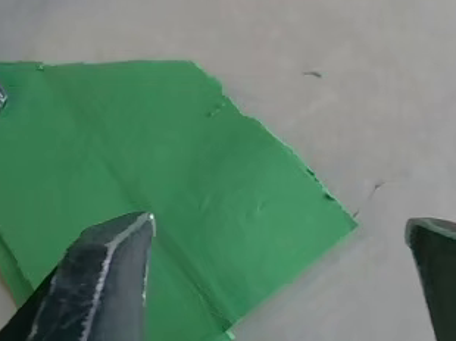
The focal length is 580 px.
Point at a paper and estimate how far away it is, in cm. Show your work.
Pixel: (96, 143)
Endpoints: (12, 295), (227, 98)
Apparent size = sqrt((227 - 12)**2 + (295 - 98)**2) = 292 px
Real size ~ 8.0 cm
Distance from the camera = focal length * real size / apparent size = 580 * 8.0 / 292 = 15.9 cm
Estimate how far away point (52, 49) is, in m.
0.185
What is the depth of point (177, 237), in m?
0.151
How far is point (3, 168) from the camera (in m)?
0.167
